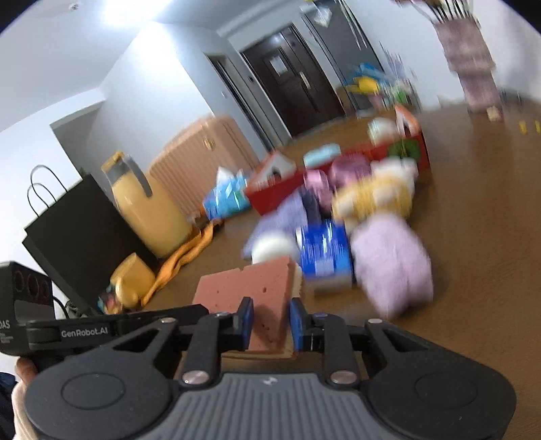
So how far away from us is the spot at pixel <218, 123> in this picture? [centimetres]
62.2
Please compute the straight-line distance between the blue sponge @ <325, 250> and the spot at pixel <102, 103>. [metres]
4.085
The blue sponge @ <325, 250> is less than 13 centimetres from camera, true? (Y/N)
N.
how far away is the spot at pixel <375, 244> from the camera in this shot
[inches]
8.3
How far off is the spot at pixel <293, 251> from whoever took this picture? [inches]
11.0
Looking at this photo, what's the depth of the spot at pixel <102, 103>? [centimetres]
266.4
